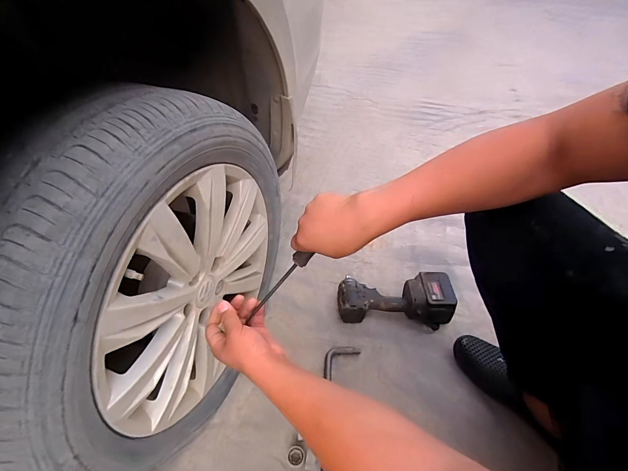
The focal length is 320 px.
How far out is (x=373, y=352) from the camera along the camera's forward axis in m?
0.733

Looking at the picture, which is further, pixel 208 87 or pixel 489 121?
pixel 489 121

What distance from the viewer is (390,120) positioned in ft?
5.473

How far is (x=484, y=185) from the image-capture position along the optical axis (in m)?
0.391

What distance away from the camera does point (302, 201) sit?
3.831 ft

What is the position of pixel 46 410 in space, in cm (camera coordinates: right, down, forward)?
(-24.4, 15.9, 29.6)

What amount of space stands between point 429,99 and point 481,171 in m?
1.661

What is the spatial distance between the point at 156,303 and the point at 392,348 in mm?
531

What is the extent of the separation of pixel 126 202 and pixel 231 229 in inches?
10.32

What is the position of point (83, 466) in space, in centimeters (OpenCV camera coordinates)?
(-25.0, 25.0, 35.1)

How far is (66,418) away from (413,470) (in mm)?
338

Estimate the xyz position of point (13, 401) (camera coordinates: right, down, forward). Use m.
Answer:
(-0.255, 0.141, 0.275)

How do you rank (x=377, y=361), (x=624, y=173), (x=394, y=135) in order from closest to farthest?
(x=624, y=173)
(x=377, y=361)
(x=394, y=135)

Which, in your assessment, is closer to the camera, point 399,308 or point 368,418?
point 368,418

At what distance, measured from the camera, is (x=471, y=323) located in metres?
0.809

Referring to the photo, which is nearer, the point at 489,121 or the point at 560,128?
the point at 560,128

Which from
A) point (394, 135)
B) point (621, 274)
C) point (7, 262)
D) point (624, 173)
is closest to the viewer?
point (7, 262)

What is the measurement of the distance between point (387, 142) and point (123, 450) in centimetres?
140.9

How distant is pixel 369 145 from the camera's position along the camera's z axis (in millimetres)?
1458

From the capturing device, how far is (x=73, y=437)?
13.05 inches

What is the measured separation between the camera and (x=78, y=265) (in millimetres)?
293

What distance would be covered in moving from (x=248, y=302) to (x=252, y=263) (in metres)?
0.197

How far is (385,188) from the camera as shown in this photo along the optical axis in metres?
0.411
